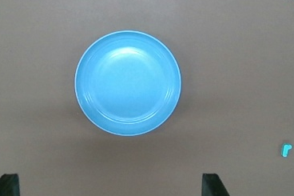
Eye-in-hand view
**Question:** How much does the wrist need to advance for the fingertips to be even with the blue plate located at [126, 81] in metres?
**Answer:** 0.432m

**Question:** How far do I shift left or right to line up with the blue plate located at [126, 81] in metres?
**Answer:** 0.001m to the right

